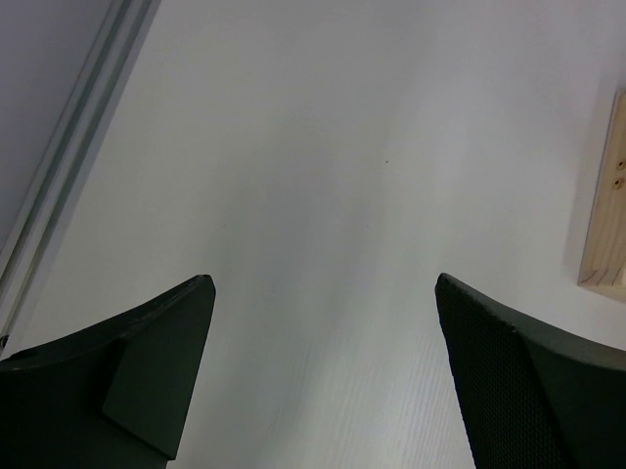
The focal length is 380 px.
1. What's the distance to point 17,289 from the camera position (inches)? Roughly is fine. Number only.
13
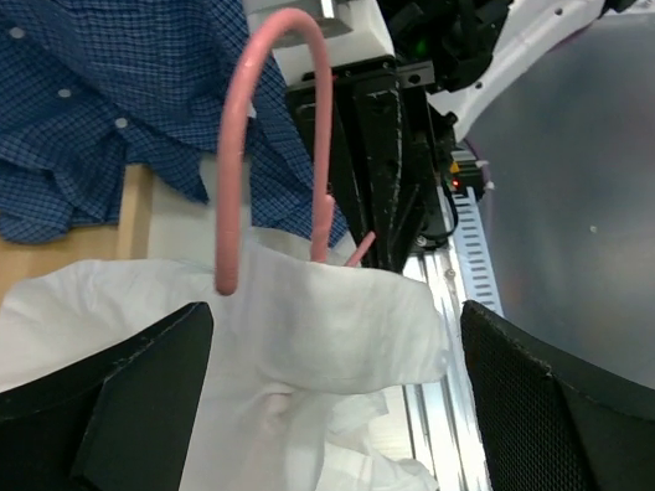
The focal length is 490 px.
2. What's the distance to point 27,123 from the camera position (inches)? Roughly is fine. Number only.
21
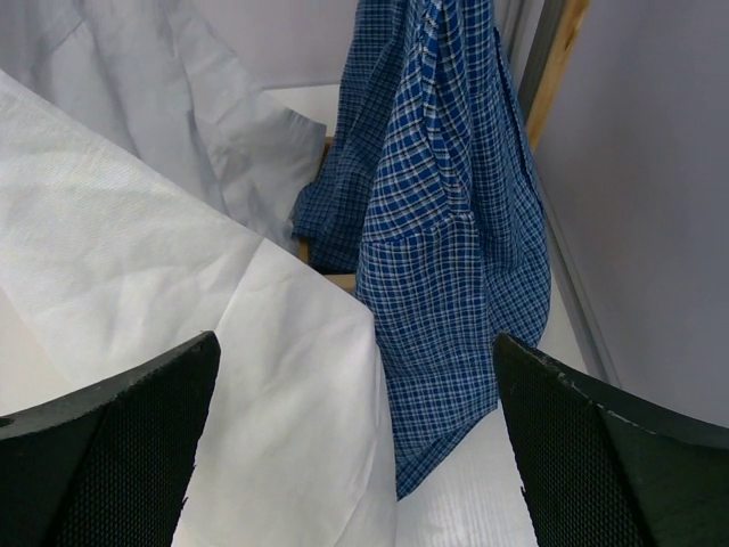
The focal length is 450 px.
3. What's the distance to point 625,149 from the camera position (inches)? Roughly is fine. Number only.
18
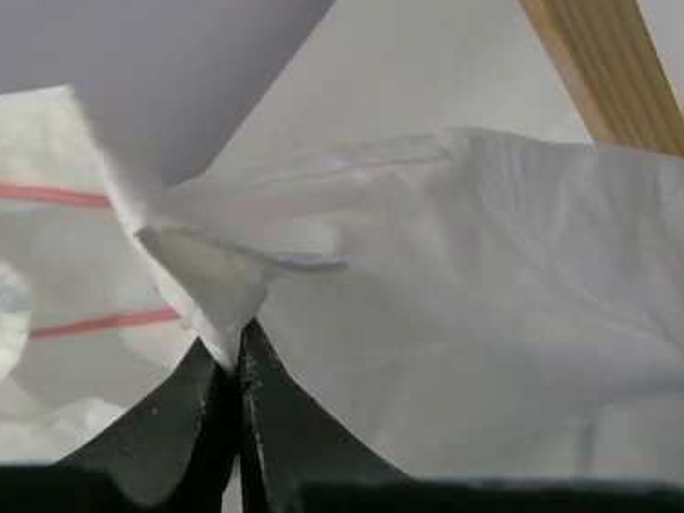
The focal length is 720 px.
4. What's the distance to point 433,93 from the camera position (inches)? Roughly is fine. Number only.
28
